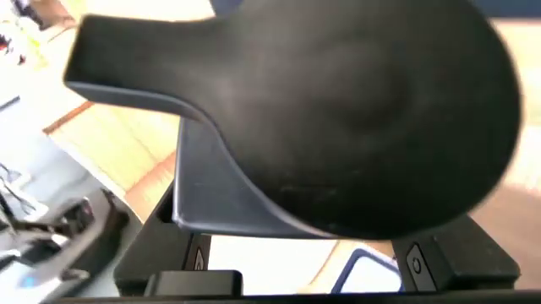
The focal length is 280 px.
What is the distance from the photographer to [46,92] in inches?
28.98

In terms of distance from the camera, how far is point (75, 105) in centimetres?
63.6

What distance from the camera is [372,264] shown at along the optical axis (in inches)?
15.89

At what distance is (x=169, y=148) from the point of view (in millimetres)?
828

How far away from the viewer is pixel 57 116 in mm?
621
